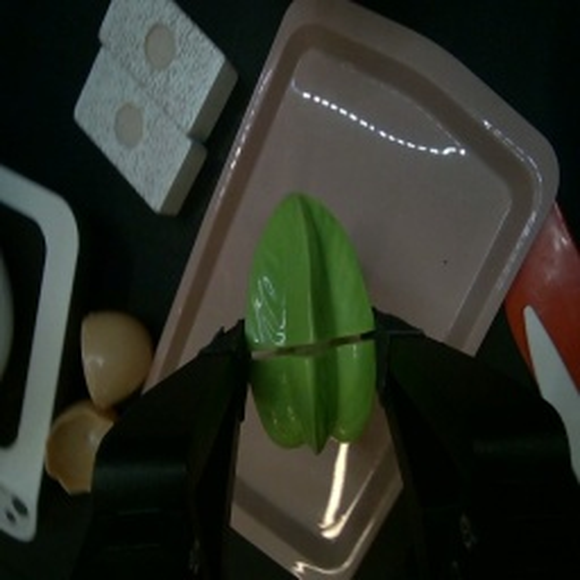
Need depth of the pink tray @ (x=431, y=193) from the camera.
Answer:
18.5 cm
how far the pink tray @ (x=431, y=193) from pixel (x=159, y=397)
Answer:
15.5 cm
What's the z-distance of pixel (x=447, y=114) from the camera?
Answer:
17.7 cm
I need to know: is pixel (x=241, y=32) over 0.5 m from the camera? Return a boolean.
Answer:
false
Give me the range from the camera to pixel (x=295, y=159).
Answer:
20.0 cm
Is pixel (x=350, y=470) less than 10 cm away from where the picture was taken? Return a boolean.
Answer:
false
